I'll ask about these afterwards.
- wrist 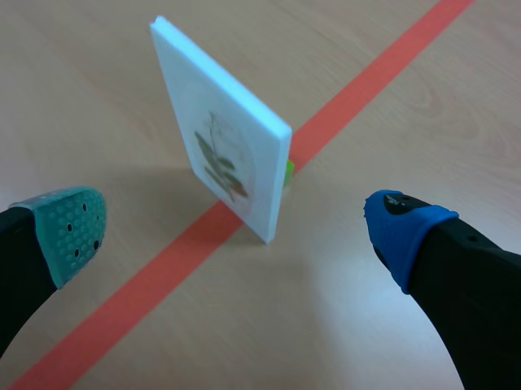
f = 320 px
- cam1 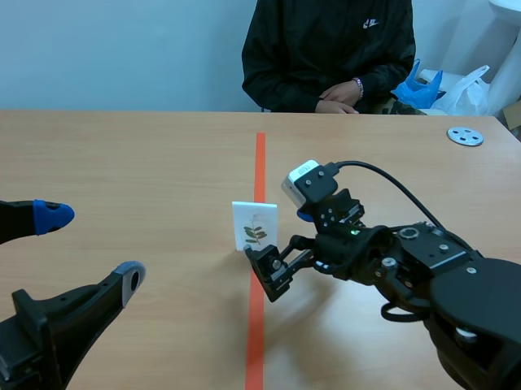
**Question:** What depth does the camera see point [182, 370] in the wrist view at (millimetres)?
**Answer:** 154

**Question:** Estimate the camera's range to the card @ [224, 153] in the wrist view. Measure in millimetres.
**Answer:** 130

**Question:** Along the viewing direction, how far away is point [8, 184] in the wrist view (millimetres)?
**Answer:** 193

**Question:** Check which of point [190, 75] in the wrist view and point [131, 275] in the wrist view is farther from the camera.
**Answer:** point [131, 275] in the wrist view

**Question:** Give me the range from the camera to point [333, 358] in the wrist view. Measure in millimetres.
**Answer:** 157

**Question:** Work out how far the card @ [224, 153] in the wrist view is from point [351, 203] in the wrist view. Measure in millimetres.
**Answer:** 94

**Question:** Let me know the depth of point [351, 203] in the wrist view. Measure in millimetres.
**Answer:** 190

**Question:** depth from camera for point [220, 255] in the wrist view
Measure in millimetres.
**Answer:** 177

